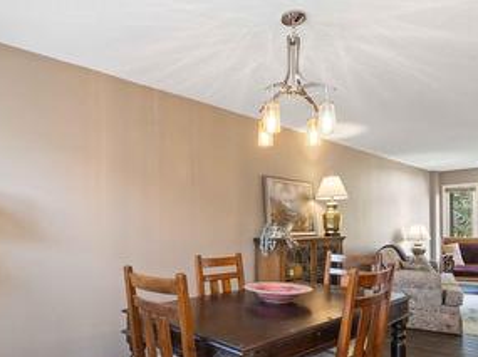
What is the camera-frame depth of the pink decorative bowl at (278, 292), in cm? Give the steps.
Opposite edges: (245, 290), (313, 290)
Physical size across the line of sight ≈ 39.6 cm
Apparent size = 313 - 245 = 68 px
Focal length ≈ 380 px
Depth = focal length · physical size / apparent size = 380 · 39.6 / 68 = 221.3 cm
